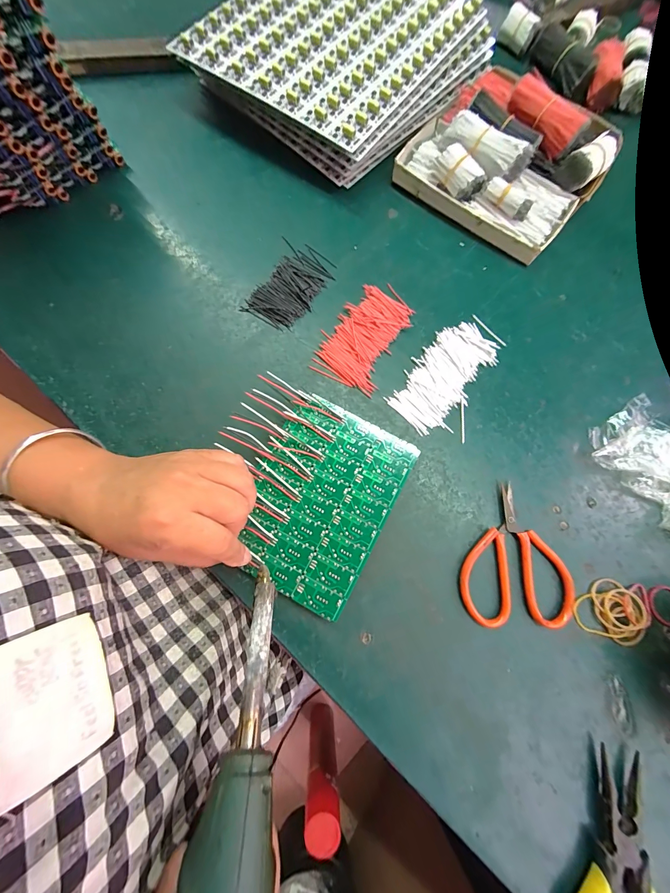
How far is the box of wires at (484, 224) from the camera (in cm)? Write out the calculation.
Edge pixels: (429, 120), (575, 211)
Actual size ≈ 18.6 cm
Apparent size = √((575 − 429)² + (211 − 120)²) = 172 px
Focal length ≈ 320 px
Distance from the camera = focal length × actual size / apparent size = 320 × 18.6 / 172 = 34.6 cm
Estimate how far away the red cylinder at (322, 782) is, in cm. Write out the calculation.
Edge pixels: (322, 703), (322, 861)
Actual size ≈ 33.2 cm
Apparent size = 861 − 703 = 158 px
Distance from the camera = focal length × actual size / apparent size = 320 × 33.2 / 158 = 67.2 cm
